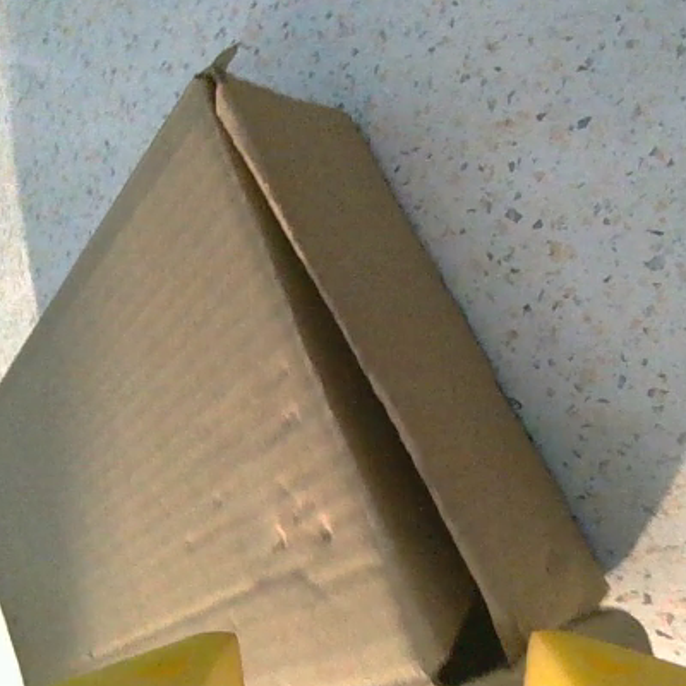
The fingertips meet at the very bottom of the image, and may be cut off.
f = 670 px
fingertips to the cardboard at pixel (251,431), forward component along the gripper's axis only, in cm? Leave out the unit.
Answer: 8.5
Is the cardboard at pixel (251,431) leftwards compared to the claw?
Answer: Yes.
